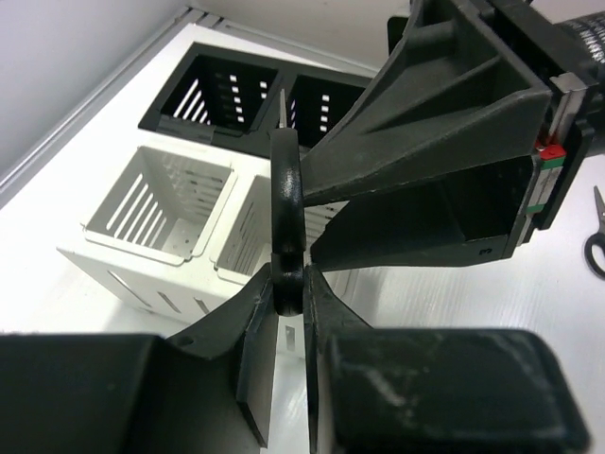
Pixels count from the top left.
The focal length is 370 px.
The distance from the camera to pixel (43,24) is 43 cm.
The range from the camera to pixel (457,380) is 3 cm.
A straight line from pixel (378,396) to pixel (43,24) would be 57 cm long.
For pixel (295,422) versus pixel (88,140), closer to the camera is pixel (295,422).
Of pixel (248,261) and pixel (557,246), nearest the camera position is pixel (248,261).
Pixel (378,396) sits 3 cm from the camera.
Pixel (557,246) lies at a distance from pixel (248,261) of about 32 cm.
